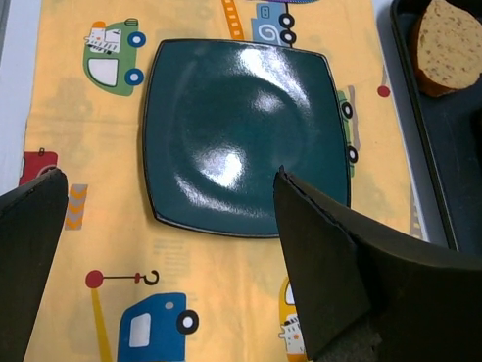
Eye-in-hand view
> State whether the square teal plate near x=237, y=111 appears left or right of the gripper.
Right
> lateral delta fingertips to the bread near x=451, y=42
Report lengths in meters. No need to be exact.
Right by 0.29 m
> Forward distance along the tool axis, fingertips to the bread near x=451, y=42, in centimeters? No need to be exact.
26 cm
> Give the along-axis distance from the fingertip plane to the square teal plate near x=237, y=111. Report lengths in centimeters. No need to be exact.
16 cm
